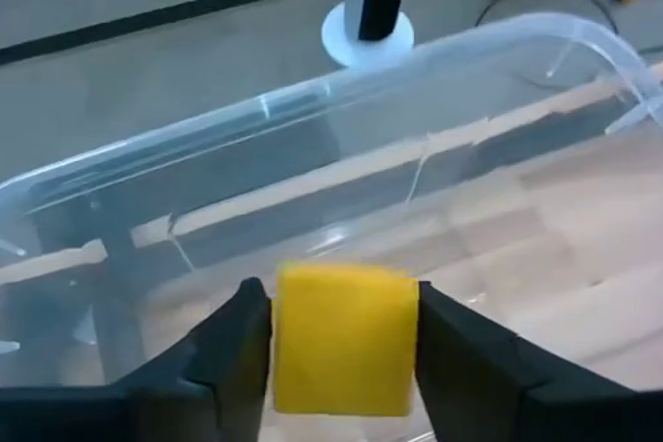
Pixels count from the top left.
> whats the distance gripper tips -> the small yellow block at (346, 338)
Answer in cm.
About 2.2 cm
